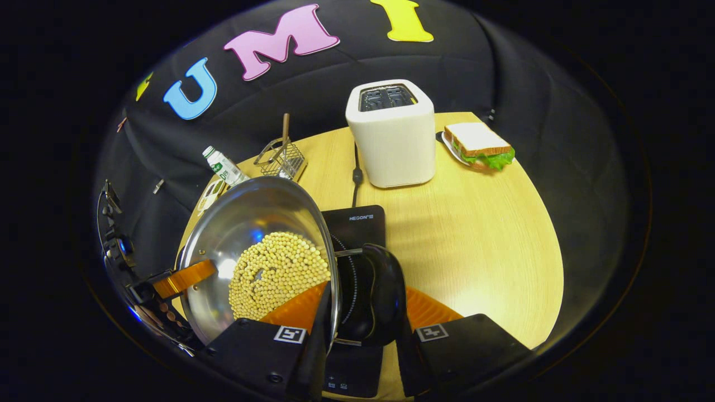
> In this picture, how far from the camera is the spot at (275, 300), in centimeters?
15.7 centimeters
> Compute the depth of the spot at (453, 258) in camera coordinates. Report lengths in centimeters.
21.6 centimeters
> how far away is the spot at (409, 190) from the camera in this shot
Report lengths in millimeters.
309 millimeters
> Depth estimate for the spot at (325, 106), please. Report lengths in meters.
0.563 meters
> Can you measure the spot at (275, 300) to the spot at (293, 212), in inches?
4.6 inches
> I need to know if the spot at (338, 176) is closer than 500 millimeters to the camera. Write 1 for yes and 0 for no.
1
